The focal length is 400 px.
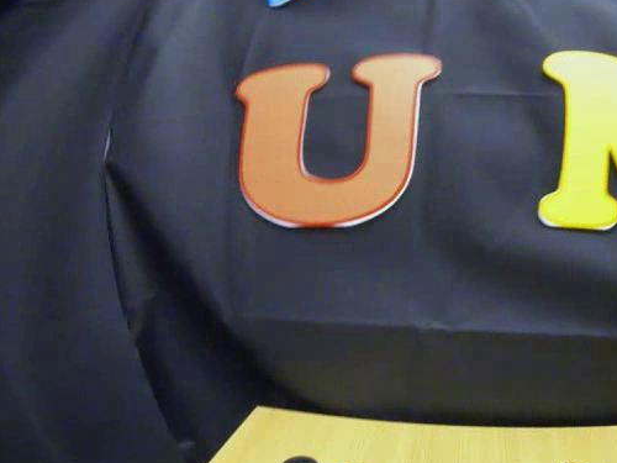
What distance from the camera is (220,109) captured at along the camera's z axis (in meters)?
0.643

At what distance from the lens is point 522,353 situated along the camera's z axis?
17.52 inches

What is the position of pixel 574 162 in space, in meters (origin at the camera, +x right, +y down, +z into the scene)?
(0.318, -0.118, 0.413)

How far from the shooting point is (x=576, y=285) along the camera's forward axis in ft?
1.353

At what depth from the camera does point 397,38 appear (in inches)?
20.28

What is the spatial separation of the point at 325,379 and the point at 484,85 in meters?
0.532

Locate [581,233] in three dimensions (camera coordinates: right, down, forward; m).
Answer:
(0.337, -0.011, 0.412)

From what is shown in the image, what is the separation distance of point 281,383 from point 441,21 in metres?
0.674

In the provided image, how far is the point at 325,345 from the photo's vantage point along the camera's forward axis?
0.558 meters

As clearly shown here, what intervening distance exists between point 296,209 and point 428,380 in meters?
0.338

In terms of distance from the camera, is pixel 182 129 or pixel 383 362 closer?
pixel 383 362

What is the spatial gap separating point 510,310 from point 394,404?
242 millimetres

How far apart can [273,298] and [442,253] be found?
0.849ft

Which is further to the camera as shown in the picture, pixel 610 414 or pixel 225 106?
pixel 225 106

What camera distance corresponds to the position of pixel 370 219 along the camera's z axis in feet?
1.725

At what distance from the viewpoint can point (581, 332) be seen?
1.343 feet

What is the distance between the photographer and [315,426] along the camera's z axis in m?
0.533

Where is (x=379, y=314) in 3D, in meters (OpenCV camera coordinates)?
(0.096, 0.128, 0.521)

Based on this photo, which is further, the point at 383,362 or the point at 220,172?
the point at 220,172

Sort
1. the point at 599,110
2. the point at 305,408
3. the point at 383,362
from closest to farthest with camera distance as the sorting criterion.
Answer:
the point at 599,110
the point at 383,362
the point at 305,408

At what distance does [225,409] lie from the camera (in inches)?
27.27

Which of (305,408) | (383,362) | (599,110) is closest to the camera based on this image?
(599,110)

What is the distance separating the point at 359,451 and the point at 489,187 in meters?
0.436
